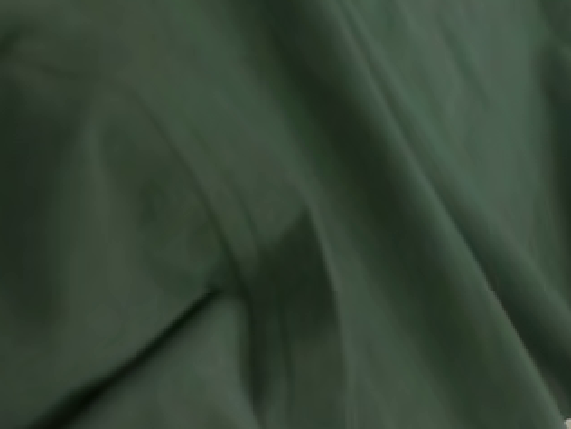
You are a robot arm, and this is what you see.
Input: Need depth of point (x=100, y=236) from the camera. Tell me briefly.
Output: I'd estimate 0.187 m.
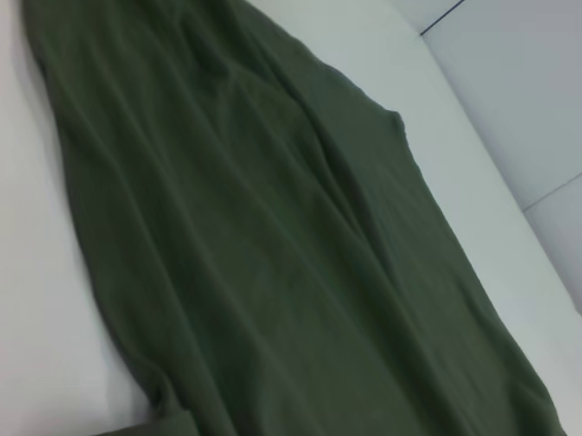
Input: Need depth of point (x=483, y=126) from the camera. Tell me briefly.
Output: I'd estimate 1.178 m.
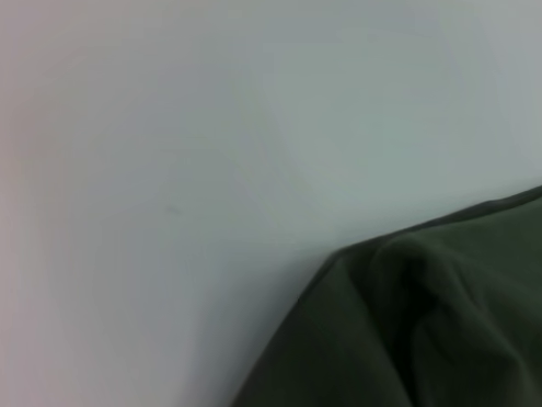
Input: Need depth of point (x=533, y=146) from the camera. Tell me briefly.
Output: I'd estimate 0.362 m.
